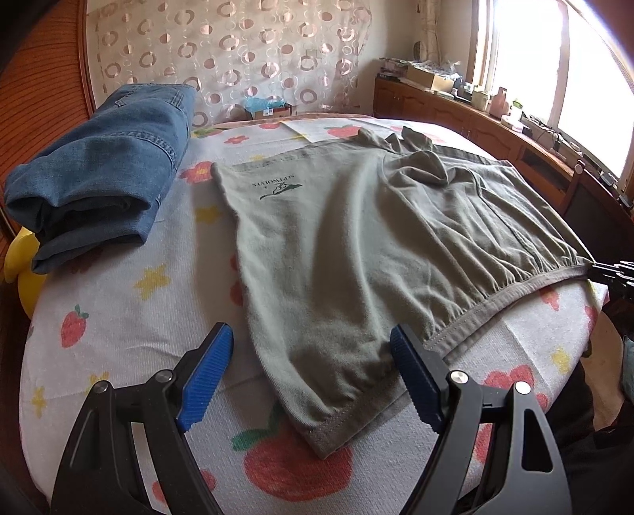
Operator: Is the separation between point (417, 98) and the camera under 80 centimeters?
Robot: Nope.
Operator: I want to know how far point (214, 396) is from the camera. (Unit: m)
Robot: 0.097 meters.
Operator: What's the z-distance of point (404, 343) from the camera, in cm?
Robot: 9.4 centimeters.
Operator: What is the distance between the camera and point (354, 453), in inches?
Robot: 3.3 inches.
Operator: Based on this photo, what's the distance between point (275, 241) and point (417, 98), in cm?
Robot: 182.9 centimeters.
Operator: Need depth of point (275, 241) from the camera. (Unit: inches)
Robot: 6.4 inches.
